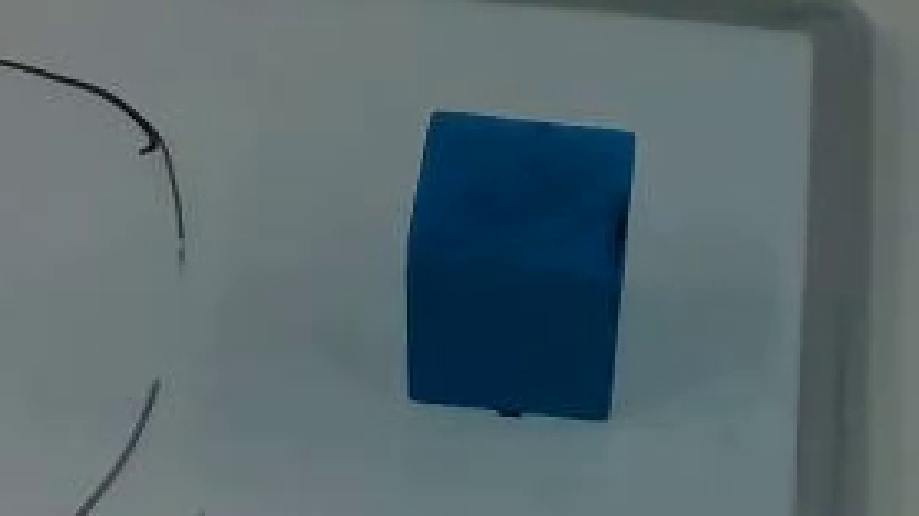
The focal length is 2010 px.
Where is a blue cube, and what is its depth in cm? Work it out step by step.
Pixel: (520, 203)
Opposite edges: (502, 411), (528, 125)
Size in pixels = √((528 − 502)² + (411 − 125)²) = 287 px
Physical size ≈ 6.8 cm
Distance from the camera = focal length × physical size ÷ size in pixels = 2010 × 6.8 ÷ 287 = 47.6 cm
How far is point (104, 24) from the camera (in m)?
0.57
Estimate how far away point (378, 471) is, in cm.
46.8
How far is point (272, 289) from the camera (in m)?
0.50
